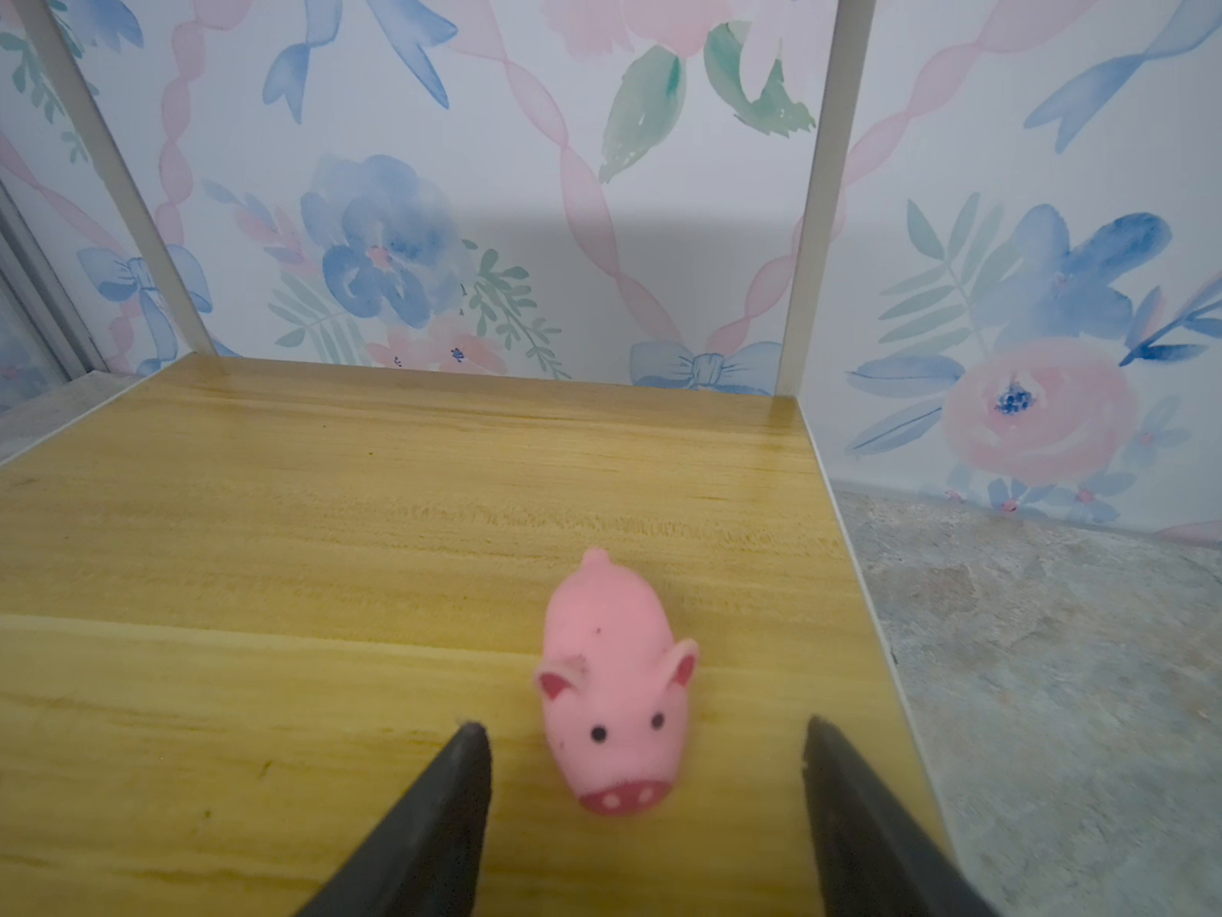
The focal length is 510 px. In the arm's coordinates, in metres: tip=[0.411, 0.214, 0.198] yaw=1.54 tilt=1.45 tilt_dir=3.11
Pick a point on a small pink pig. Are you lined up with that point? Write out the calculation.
Small pink pig: pixel (612, 676)
Going straight down, the gripper lands at: (640, 755)
Error right in the picture ≈ -0.006 m
Error up in the picture ≈ 0.010 m
Picture right, in the arm's axes = (cos(yaw), sin(yaw)) = (cos(1.54), sin(1.54)) = (0.031, 1.000)
Picture up, in the arm's axes = (-sin(yaw), cos(yaw)) = (-1.000, 0.031)
Move = error right × picture right + error up × picture up = -0.006 × (0.031, 1.000) + 0.010 × (-1.000, 0.031) = (-0.010, -0.006) m
New position = tip + move = (0.411, 0.214) + (-0.010, -0.006) = (0.401, 0.208) m
Length of the move = √((-0.010)² + (-0.006)²) = 0.012 m
Lined up (within 0.02 m)? 0.012 < 0.02, so yes
